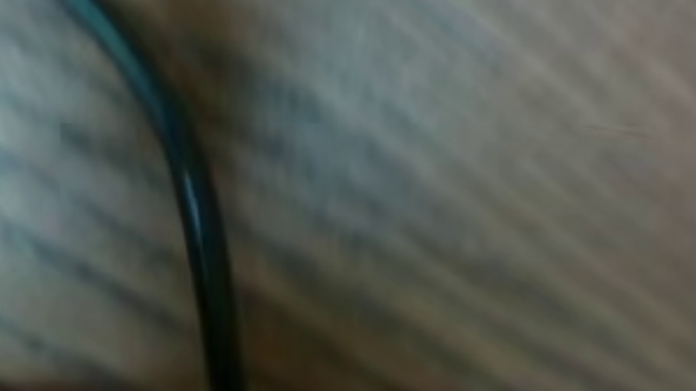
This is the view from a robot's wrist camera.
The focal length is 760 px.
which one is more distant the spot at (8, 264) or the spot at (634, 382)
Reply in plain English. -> The spot at (634, 382) is further.
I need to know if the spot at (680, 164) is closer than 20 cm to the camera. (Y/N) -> Y
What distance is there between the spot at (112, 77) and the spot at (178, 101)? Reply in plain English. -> About 0.9 cm, straight-line.
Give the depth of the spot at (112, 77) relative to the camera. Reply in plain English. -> The spot at (112, 77) sits about 10.1 cm away.
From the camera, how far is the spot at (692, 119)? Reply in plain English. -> Looks like 12.1 cm.
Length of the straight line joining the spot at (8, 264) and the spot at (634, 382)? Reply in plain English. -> About 9.6 cm, straight-line.
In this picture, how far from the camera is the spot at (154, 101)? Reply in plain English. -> Close to 10.2 cm.
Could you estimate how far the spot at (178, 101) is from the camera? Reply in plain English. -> 10.3 cm or so.
